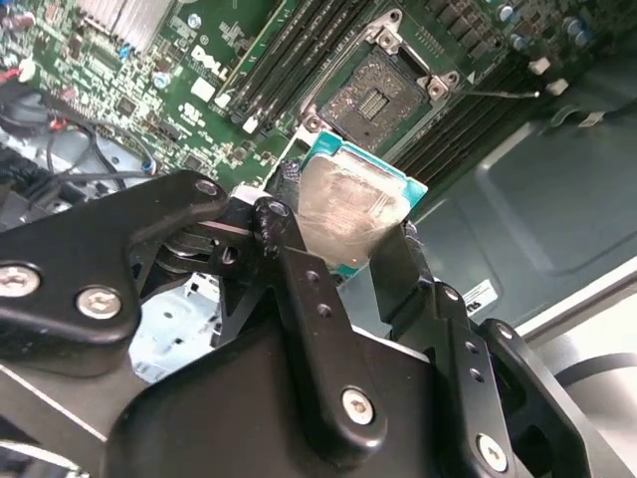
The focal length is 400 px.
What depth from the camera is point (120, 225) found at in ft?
0.255

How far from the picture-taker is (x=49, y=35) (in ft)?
0.820

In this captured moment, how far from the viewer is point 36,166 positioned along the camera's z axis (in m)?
0.257

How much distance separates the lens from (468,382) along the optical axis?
3.16 inches

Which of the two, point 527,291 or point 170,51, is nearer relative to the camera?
point 527,291

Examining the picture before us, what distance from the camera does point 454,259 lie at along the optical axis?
26.1 cm

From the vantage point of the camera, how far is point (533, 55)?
0.236m

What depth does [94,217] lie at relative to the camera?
0.076 meters

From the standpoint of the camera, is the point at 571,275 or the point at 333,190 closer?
the point at 333,190

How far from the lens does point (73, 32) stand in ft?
0.816

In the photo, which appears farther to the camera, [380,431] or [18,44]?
[18,44]

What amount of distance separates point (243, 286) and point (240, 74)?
0.575ft

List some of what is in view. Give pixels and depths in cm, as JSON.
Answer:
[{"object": "cpu", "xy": [343, 203], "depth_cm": 14.3}]

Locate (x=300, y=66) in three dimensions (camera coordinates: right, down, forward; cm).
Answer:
(-1.1, -11.1, 25.7)

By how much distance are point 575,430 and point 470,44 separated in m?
0.233

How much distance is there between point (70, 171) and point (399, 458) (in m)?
0.311

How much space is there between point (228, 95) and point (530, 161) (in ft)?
0.667

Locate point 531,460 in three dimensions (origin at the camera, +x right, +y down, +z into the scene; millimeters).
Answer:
(49, 51, 89)
